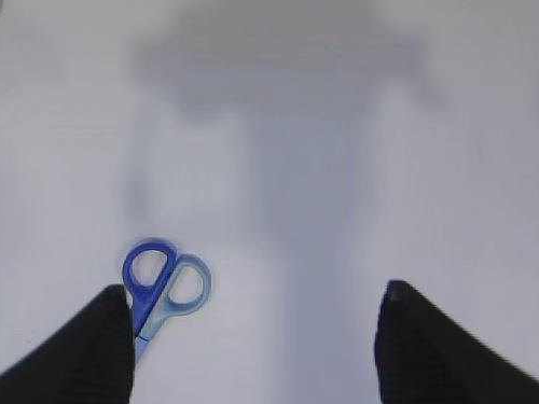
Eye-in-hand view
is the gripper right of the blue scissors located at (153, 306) Yes.
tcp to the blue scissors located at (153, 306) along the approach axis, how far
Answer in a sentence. The blue scissors located at (153, 306) lies ahead of the gripper tips, along the gripper axis, by 15.9 centimetres.
